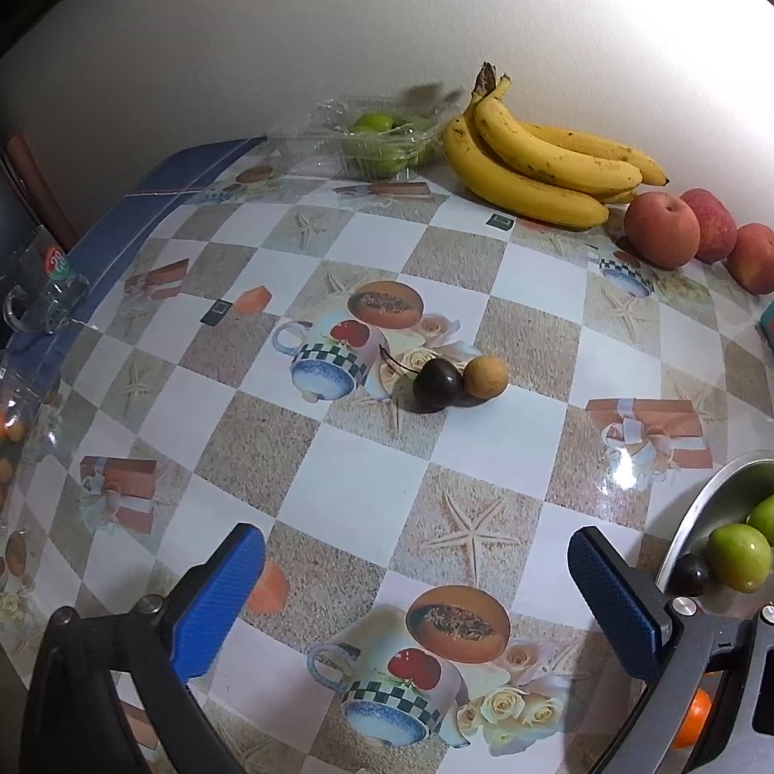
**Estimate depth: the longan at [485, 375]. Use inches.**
about 7.6 in

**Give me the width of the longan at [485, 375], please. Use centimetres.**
about 2.6 cm

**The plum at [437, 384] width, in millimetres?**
about 28 mm

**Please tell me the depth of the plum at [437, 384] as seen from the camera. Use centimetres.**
about 19.7 cm

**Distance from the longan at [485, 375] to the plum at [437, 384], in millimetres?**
about 26 mm

